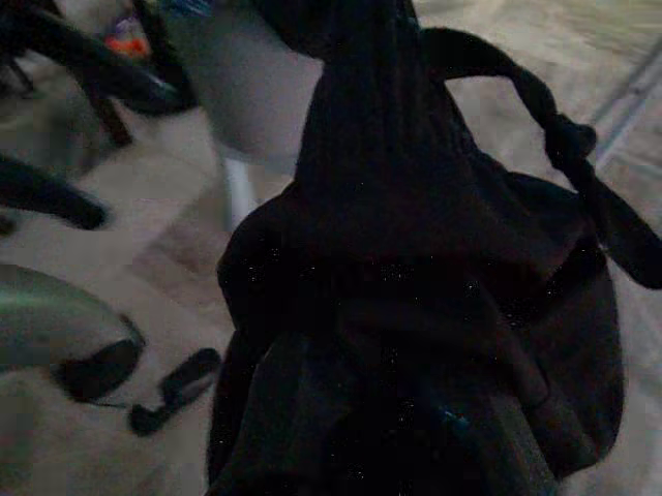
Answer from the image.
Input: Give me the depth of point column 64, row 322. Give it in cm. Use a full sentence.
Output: Point column 64, row 322 is at a depth of 37.0 cm.
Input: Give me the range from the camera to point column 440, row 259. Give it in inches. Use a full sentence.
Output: From where the picture was taken, point column 440, row 259 is about 2.9 in away.
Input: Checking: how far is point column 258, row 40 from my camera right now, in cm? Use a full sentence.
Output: Along the camera's viewing axis, point column 258, row 40 is 48.1 cm out.
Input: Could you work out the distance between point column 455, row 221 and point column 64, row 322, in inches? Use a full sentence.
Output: Point column 455, row 221 and point column 64, row 322 sit about 15.7 in from each other.
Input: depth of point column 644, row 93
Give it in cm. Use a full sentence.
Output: Relative to the camera, point column 644, row 93 sits at a depth of 67.3 cm.
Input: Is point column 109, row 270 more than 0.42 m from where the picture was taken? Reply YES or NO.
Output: YES
